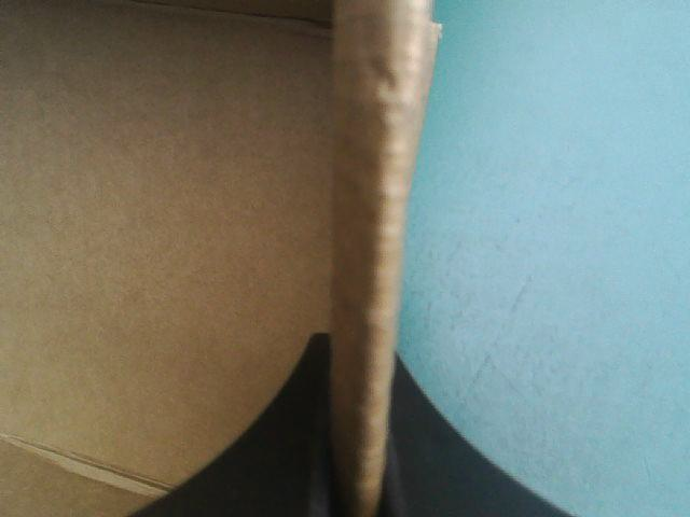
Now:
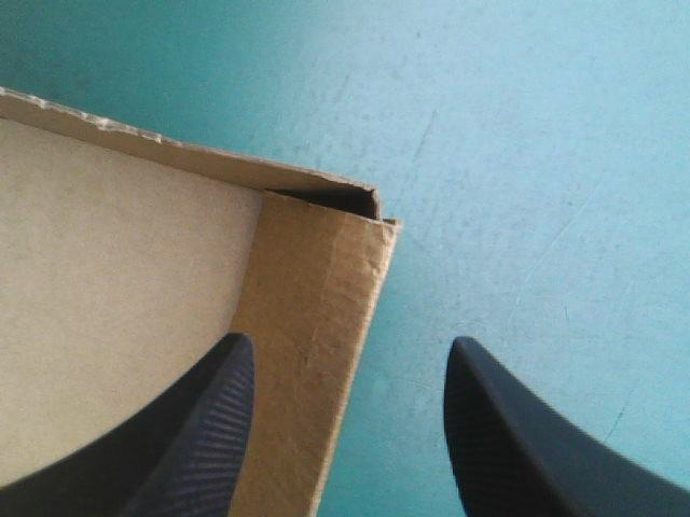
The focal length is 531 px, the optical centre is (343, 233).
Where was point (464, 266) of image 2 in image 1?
[551, 412]
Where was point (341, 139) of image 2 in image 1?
[450, 290]
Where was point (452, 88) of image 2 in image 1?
[544, 261]
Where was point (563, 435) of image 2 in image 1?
on the gripper
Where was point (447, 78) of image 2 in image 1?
[541, 252]
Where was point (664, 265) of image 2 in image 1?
out of view
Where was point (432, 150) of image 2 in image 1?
[526, 307]
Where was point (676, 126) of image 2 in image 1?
out of view
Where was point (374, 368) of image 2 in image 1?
hidden
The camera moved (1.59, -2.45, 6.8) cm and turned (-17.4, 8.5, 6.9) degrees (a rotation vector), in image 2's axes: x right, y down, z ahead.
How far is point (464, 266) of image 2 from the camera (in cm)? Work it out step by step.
In image 1: (551, 412)
Lens distortion: small
Corrected for the turn = (551, 412) rotated by (17.4, -8.5, -6.9) degrees = (466, 221)
Parallax in y = 221 - 266 = -45 px
Pixels from centre = 221 - 233 = -12 px
Depth = (focal length · move down - pixels from centre · move ahead) / parallax = (531 · (-2.45) - (-12) · 6.8) / (-45) = (-1300.95 - (-81.6)) / (-45) = -1219.35 / (-45) = 27.1 cm
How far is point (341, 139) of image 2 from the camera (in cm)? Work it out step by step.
In image 1: (450, 290)
Lens distortion: small
Corrected for the turn = (450, 290) rotated by (17.4, -8.5, -6.9) degrees = (367, 119)
Parallax in x = 367 - 341 = 26 px
Pixels from centre = 367 - 343 = 24 px
Depth = (focal length · move right - pixels from centre · move ahead) / parallax = (531 · 1.59 - 24 · 6.8) / 26 = (844.29 - 163.2) / 26 = 681.09 / 26 = 26.2 cm
